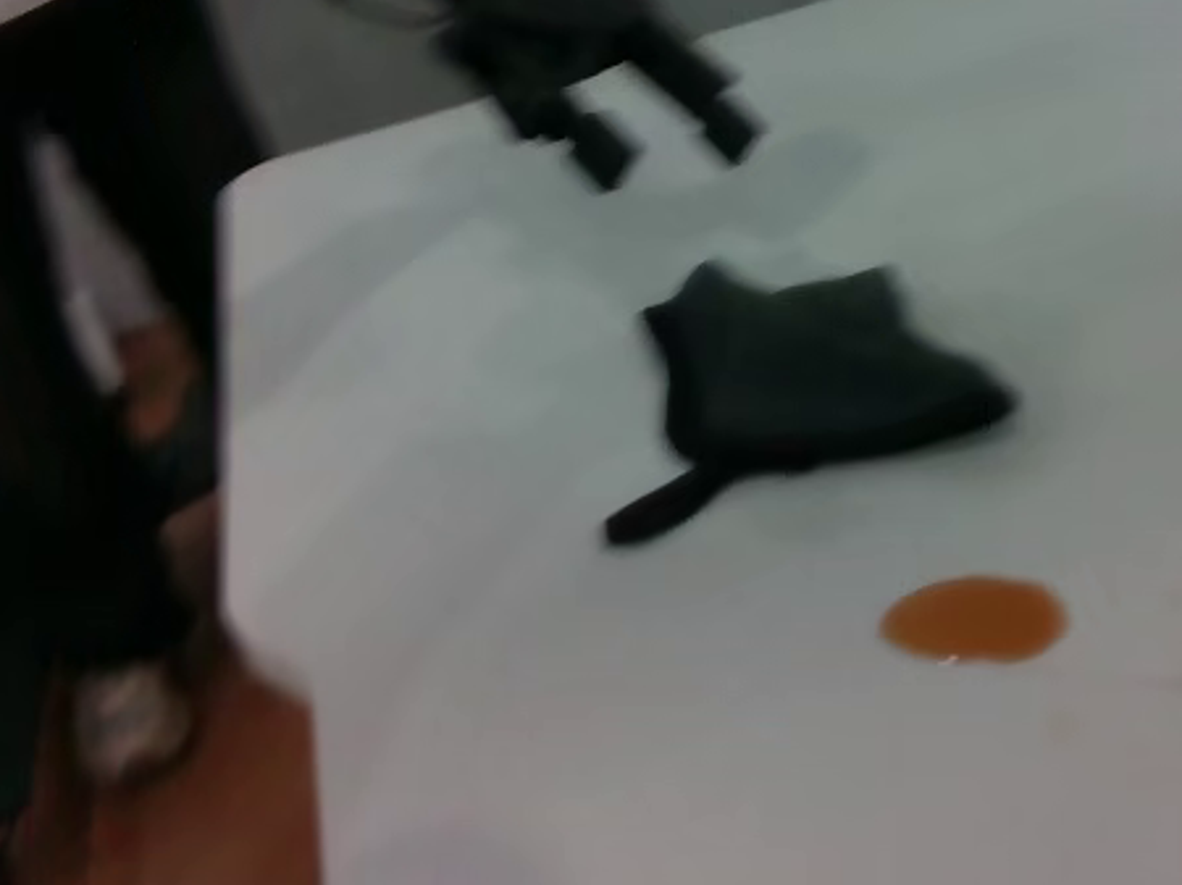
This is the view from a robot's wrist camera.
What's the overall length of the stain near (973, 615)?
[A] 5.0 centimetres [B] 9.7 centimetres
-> [A] 5.0 centimetres
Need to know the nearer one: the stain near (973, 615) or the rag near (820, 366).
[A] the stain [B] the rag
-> [A] the stain
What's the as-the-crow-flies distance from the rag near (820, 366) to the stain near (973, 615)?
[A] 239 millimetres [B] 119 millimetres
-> [B] 119 millimetres
